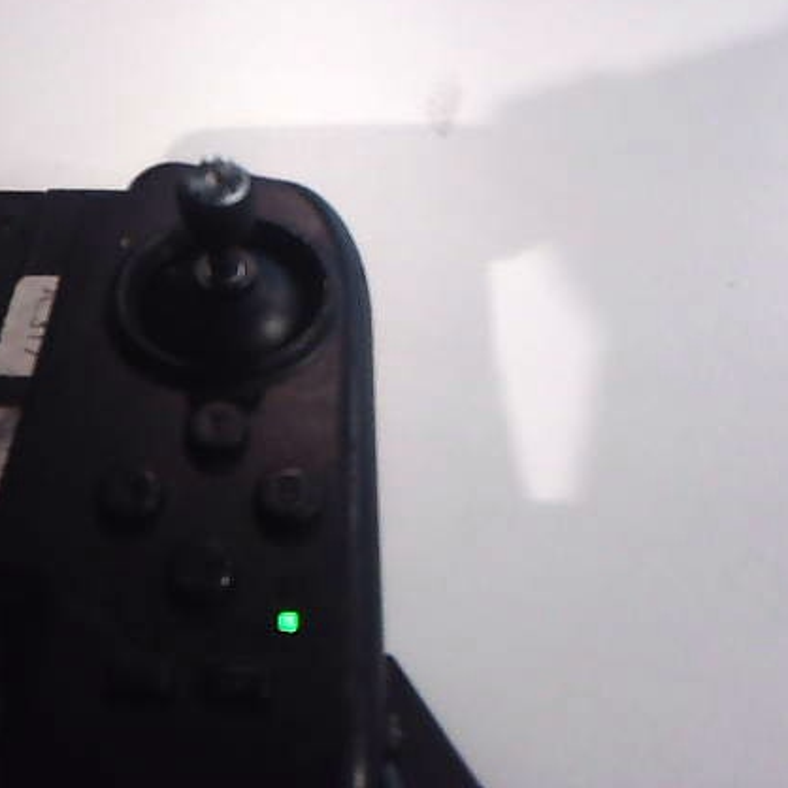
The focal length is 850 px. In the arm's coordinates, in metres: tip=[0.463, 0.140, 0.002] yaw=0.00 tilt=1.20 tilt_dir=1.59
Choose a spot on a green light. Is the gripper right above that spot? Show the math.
Green light: at (285, 621)
Spot straight below the gripper: (196, 666)
Offset right in the picture ≈ 0.011 m
Offset up in the picture ≈ -0.001 m
Picture right, in the arm's axes = (cos(yaw), sin(yaw)) = (cos(0.00), sin(0.00)) = (1.000, 0.000)
Picture up, in the arm's axes = (-sin(yaw), cos(yaw)) = (0.000, 1.000)
Move = offset right × picture right + offset up × picture up = 0.011 × (1.000, 0.000) + (-0.001) × (0.000, 1.000) = (0.011, -0.001) m
Target = tip + move = (0.463, 0.140) + (0.011, -0.001) = (0.474, 0.139) m
Length of the move = √(0.011² + (-0.001)²) = 0.011 m
Lined up (within 0.02 m)? 0.011 < 0.02, so yes
